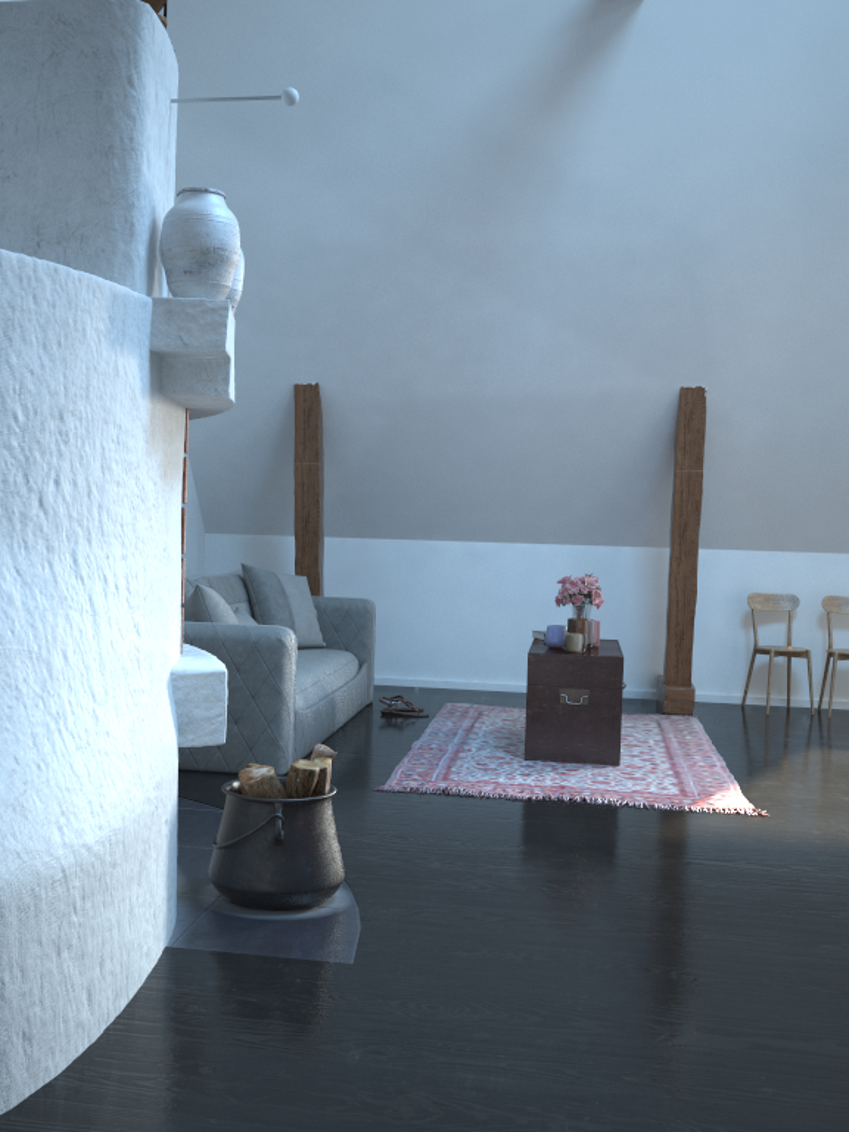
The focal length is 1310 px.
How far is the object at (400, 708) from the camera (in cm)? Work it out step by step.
Opposite edges: (380, 712), (428, 713)
Physical size ≈ 26.1 cm
Size in pixels = √((428 − 380)² + (713 − 712)²) = 48 px
Distance from the camera = focal length × physical size ÷ size in pixels = 1310 × 26.1 ÷ 48 = 712.3 cm
